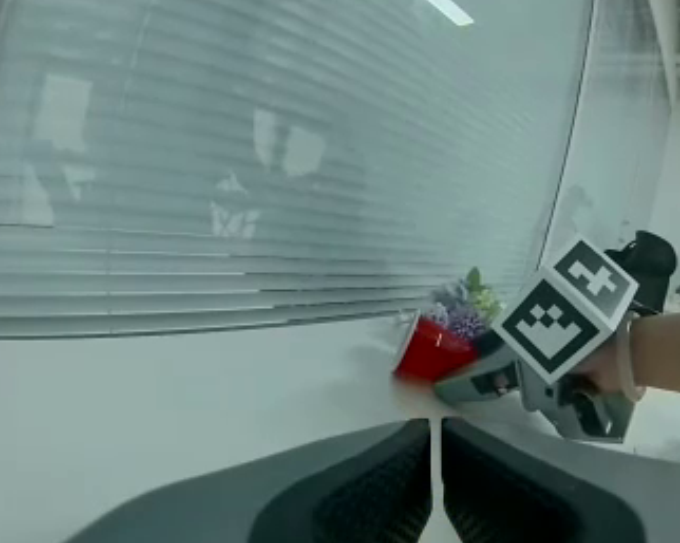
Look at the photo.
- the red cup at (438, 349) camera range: 30.5 centimetres
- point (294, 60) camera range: 32.9 centimetres
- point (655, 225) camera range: 184.5 centimetres
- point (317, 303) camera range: 45.4 centimetres
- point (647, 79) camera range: 105.0 centimetres
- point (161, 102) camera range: 28.4 centimetres
